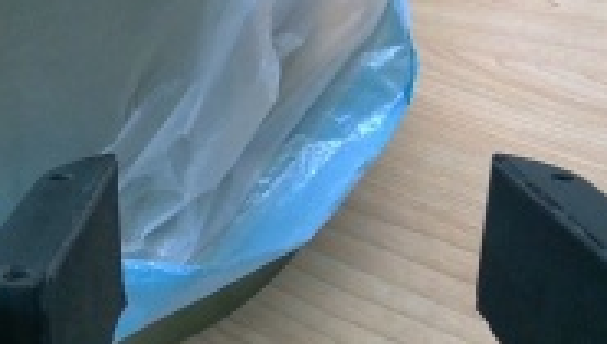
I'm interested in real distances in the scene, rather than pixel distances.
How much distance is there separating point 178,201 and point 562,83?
0.176m

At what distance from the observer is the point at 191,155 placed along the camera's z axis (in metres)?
0.146

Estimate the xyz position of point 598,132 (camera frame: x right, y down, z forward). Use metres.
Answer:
(0.097, -0.013, 0.244)

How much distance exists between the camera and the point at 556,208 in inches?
3.50

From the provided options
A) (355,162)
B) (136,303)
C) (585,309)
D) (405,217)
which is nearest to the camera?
(585,309)

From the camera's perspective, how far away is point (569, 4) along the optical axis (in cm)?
31.5

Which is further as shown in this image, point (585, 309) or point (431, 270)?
point (431, 270)

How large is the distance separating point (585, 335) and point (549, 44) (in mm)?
232

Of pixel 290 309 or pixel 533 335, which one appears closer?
pixel 533 335

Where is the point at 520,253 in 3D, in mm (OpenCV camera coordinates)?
(28, 11, 95)

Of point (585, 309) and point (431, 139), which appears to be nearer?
point (585, 309)

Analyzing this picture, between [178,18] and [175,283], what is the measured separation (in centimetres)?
5.1

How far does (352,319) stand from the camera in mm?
200

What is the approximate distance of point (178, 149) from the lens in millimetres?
145

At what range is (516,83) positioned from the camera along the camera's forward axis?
10.86 inches

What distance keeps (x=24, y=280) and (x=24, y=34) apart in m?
0.069

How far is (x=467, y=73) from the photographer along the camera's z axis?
288 mm

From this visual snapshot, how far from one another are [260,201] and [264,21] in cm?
5.0

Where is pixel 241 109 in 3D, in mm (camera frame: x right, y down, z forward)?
(-13, -13, 144)

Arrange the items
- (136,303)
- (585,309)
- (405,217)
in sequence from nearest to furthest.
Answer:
(585,309) < (136,303) < (405,217)

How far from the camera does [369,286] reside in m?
0.208

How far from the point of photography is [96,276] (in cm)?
8.7

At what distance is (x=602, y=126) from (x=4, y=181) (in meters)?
0.193
